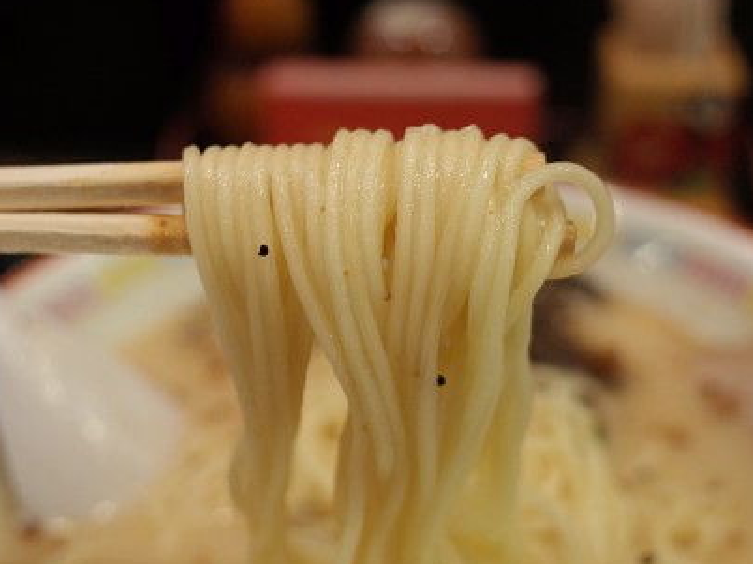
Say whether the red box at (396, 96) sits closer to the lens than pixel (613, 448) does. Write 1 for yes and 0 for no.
0
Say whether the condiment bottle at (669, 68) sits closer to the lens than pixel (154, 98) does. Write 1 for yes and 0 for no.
1
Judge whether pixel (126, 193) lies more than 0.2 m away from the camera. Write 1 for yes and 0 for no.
1
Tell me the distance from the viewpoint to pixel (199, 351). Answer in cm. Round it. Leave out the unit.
55
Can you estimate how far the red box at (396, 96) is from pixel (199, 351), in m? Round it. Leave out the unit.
0.13
